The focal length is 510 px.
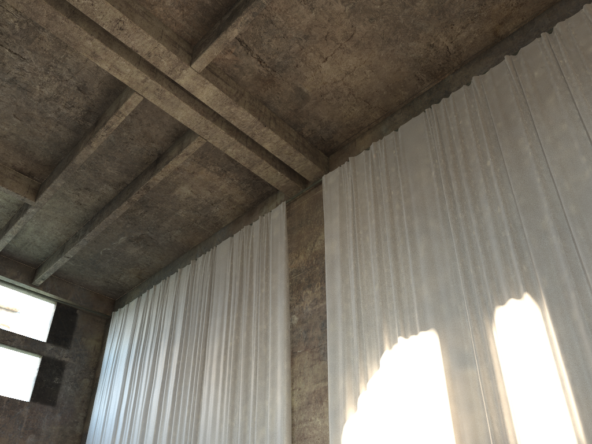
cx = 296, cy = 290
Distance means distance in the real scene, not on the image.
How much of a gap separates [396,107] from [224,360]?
20.3 ft

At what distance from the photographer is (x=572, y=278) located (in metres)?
6.19

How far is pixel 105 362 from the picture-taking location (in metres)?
14.9

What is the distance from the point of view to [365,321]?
8321 mm

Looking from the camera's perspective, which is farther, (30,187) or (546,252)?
(30,187)

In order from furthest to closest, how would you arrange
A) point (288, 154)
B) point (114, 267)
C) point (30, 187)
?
point (114, 267), point (30, 187), point (288, 154)

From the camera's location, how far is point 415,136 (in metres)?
9.16

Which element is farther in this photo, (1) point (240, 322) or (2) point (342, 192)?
(1) point (240, 322)

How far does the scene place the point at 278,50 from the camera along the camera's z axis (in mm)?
8966

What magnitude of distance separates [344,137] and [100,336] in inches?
400

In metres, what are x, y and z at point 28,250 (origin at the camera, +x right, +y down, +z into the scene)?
(-7.46, -1.13, 14.18)

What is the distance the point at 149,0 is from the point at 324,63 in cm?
309

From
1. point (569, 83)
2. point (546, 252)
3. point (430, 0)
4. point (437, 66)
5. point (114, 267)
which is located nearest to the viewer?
point (546, 252)

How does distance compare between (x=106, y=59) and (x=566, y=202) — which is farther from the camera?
(x=106, y=59)

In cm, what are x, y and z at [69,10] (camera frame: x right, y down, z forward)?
(-357, -442, 800)

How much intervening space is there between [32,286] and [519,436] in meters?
13.6

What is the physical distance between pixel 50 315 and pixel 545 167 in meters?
41.1

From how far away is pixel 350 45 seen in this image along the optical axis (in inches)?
350

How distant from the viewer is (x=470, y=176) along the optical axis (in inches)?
313

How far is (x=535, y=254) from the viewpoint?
6645 millimetres

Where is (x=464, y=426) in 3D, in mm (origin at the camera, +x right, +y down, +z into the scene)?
(2151, 1731, 6484)

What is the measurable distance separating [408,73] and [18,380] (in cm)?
3776

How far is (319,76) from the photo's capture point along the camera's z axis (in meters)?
9.42
